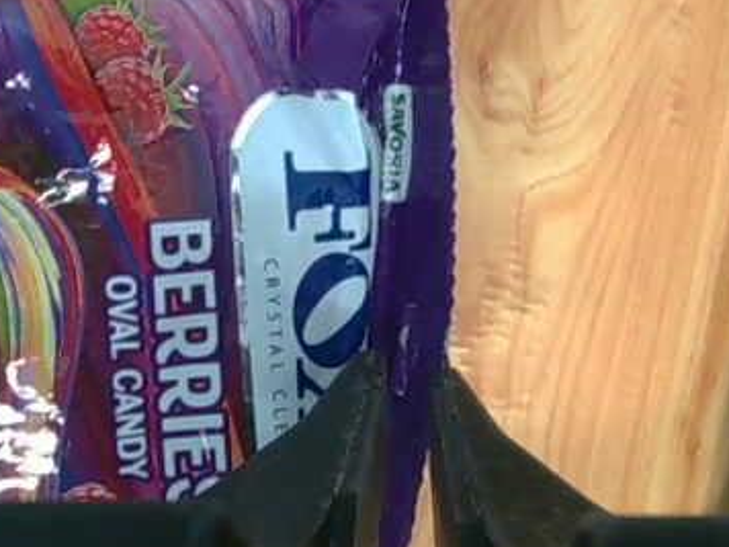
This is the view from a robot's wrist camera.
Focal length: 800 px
**Question:** Is it the point at (496, 478) or the point at (179, 318) that's farther from the camera?
(A) the point at (179, 318) (B) the point at (496, 478)
**Answer:** (A) the point at (179, 318)

**Question:** Is distance camera to the point at (62, 195) smaller than 0.06m?
(A) Yes (B) No
**Answer:** (B) No

**Question:** How far from the camera would you say the point at (230, 357) is?
(A) 0.300m (B) 0.141m
**Answer:** (B) 0.141m

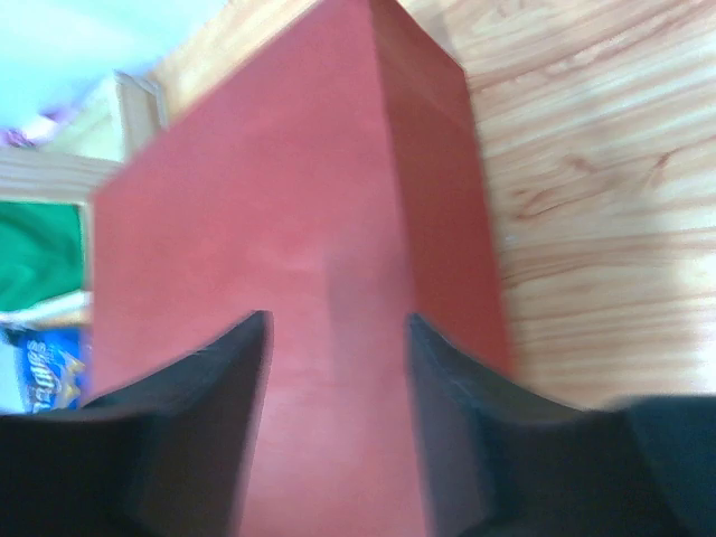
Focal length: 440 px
**Question:** Is it the point at (21, 194) or the point at (189, 310) that's farther from the camera?
(A) the point at (21, 194) (B) the point at (189, 310)
**Answer:** (A) the point at (21, 194)

**Question:** Is distance camera to the point at (97, 17) smaller than 0.9m?
(A) No (B) Yes
**Answer:** (B) Yes

**Question:** How far from the camera would you say the point at (444, 354) is?
(A) 0.112m (B) 0.241m
**Answer:** (A) 0.112m

